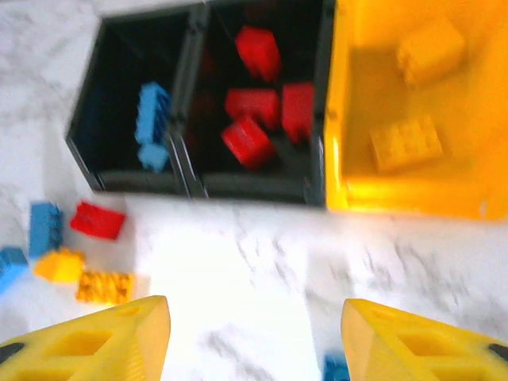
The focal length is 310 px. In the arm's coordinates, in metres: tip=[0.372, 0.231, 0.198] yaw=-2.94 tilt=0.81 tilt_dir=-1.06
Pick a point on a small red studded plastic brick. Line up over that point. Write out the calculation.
Small red studded plastic brick: at (259, 103)
Going straight down, the gripper lands at: (324, 304)
Offset right in the image ~ -0.041 m
Offset up in the image ~ 0.174 m
Image right, in the arm's axes = (cos(yaw), sin(yaw)) = (cos(-2.94), sin(-2.94)) = (-0.980, -0.200)
Image up, in the arm's axes = (-sin(yaw), cos(yaw)) = (0.200, -0.980)
Move = offset right * image right + offset up * image up = -0.041 * (-0.980, -0.200) + 0.174 * (0.200, -0.980) = (0.075, -0.162) m
New position = tip + move = (0.372, 0.231) + (0.075, -0.162) = (0.447, 0.069) m
Distance to move = sqrt(0.075**2 + (-0.162)**2) = 0.179 m
Lined up already (within 0.02 m)? 0.179 >= 0.02, so no
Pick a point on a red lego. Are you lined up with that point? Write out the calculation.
Red lego: at (244, 136)
Going straight down, the gripper lands at: (324, 304)
Offset right in the image ~ -0.054 m
Offset up in the image ~ 0.139 m
Image right, in the arm's axes = (cos(yaw), sin(yaw)) = (cos(-2.94), sin(-2.94)) = (-0.980, -0.200)
Image up, in the arm's axes = (-sin(yaw), cos(yaw)) = (0.200, -0.980)
Move = offset right * image right + offset up * image up = -0.054 * (-0.980, -0.200) + 0.139 * (0.200, -0.980) = (0.081, -0.125) m
New position = tip + move = (0.372, 0.231) + (0.081, -0.125) = (0.453, 0.106) m
Distance to move = sqrt(0.081**2 + (-0.125)**2) = 0.149 m
Lined up (within 0.02 m)? 0.149 >= 0.02, so no
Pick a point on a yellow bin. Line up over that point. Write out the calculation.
Yellow bin: at (417, 122)
Going straight down, the gripper lands at: (324, 304)
Offset right in the image ~ 0.086 m
Offset up in the image ~ 0.138 m
Image right, in the arm's axes = (cos(yaw), sin(yaw)) = (cos(-2.94), sin(-2.94)) = (-0.980, -0.200)
Image up, in the arm's axes = (-sin(yaw), cos(yaw)) = (0.200, -0.980)
Move = offset right * image right + offset up * image up = 0.086 * (-0.980, -0.200) + 0.138 * (0.200, -0.980) = (-0.057, -0.152) m
New position = tip + move = (0.372, 0.231) + (-0.057, -0.152) = (0.315, 0.079) m
Distance to move = sqrt((-0.057)**2 + (-0.152)**2) = 0.162 m
Lined up already (within 0.02 m)? 0.162 >= 0.02, so no
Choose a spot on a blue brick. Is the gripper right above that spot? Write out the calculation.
Blue brick: at (46, 217)
Going straight down, the gripper lands at: (324, 304)
Offset right in the image ~ -0.291 m
Offset up in the image ~ 0.088 m
Image right, in the arm's axes = (cos(yaw), sin(yaw)) = (cos(-2.94), sin(-2.94)) = (-0.980, -0.200)
Image up, in the arm's axes = (-sin(yaw), cos(yaw)) = (0.200, -0.980)
Move = offset right * image right + offset up * image up = -0.291 * (-0.980, -0.200) + 0.088 * (0.200, -0.980) = (0.303, -0.028) m
New position = tip + move = (0.372, 0.231) + (0.303, -0.028) = (0.675, 0.203) m
Distance to move = sqrt(0.303**2 + (-0.028)**2) = 0.304 m
Lined up (within 0.02 m)? 0.304 >= 0.02, so no
